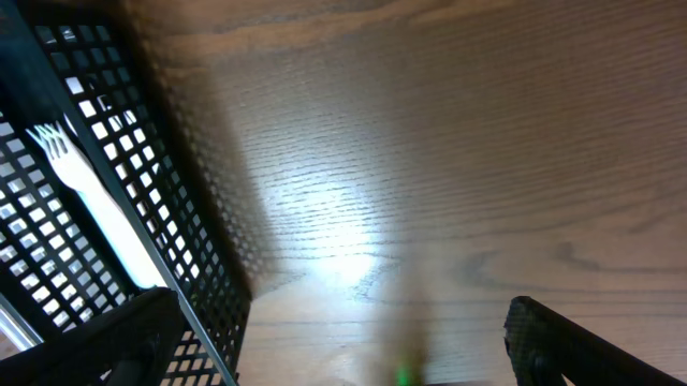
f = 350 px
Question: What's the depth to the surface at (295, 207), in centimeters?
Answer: I'd say 28.0 centimeters.

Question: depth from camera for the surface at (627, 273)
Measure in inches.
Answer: Looks like 11.2 inches.

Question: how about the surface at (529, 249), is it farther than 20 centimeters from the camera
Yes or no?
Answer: Yes.

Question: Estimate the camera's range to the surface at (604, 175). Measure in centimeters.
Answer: Looks like 24.7 centimeters.

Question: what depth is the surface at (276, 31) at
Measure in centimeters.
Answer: Roughly 22.3 centimeters.

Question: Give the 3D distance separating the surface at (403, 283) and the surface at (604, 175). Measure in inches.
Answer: Approximately 6.8 inches.

